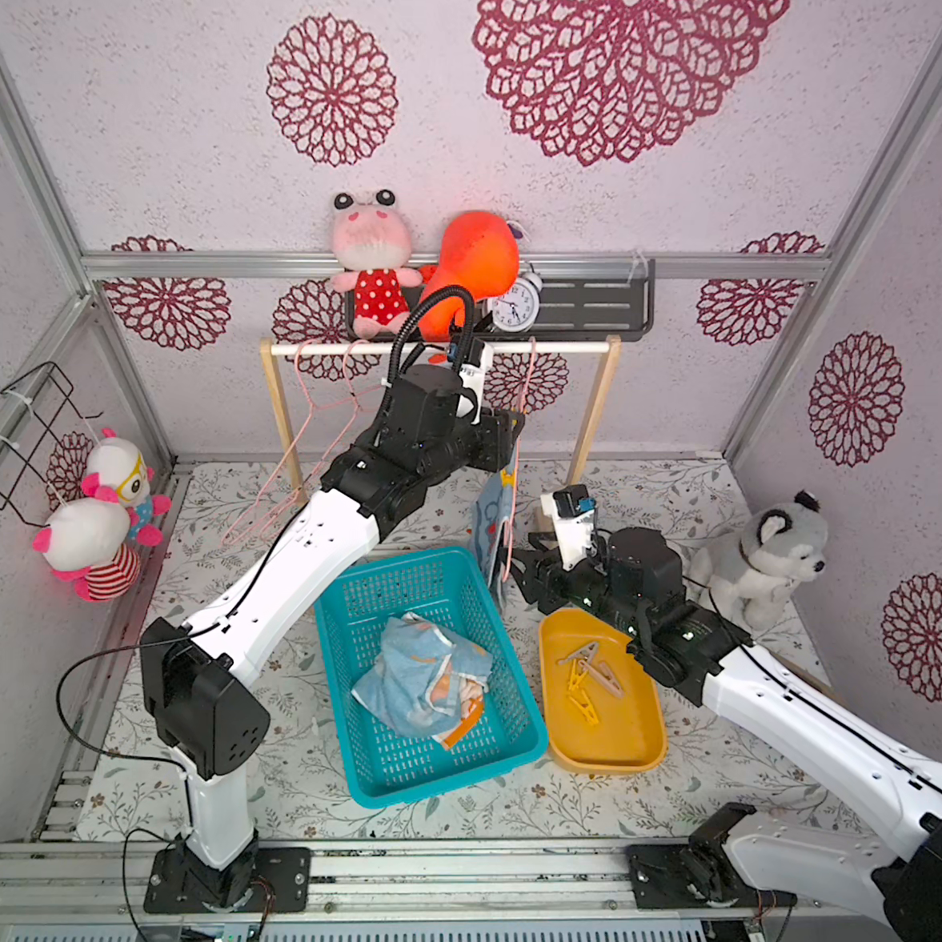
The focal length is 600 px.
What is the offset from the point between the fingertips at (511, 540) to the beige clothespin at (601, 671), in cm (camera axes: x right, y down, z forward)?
16.2, 21.0, 15.6
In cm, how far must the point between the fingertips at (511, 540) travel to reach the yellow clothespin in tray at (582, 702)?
30.6
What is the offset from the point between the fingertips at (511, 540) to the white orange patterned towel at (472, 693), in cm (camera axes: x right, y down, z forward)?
-4.0, 23.4, 12.7
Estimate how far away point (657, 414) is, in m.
1.208
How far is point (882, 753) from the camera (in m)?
0.453
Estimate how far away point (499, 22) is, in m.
0.725
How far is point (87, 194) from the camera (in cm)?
87.6
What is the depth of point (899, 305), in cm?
84.9
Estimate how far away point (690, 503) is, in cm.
116.6
